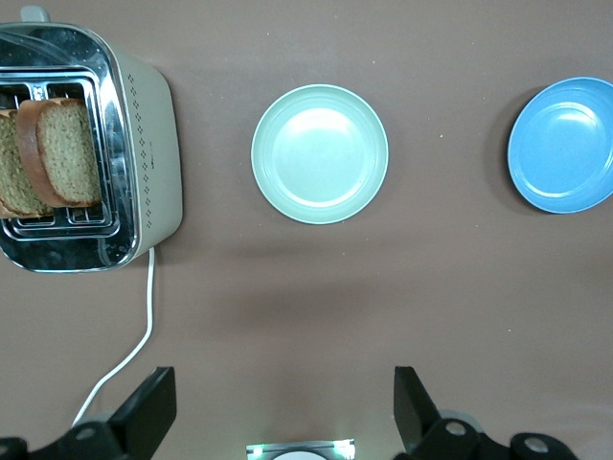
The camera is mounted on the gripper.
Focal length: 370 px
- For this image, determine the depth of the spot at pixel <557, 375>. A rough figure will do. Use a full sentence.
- The photo places the spot at pixel <557, 375> at a depth of 0.66 m.
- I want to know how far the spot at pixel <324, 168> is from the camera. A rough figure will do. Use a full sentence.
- The photo places the spot at pixel <324, 168> at a depth of 0.56 m.
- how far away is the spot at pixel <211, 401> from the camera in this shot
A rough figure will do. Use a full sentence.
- The camera is separated from the spot at pixel <211, 401> by 0.65 m.
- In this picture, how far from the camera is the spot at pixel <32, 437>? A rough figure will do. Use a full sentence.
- The spot at pixel <32, 437> lies at roughly 0.65 m from the camera.
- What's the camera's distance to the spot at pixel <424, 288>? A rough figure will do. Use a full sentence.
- The spot at pixel <424, 288> is at a depth of 0.62 m.
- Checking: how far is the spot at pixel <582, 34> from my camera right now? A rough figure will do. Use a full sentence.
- The estimated depth of the spot at pixel <582, 34> from the camera is 0.54 m.
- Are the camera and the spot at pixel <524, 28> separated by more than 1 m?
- No
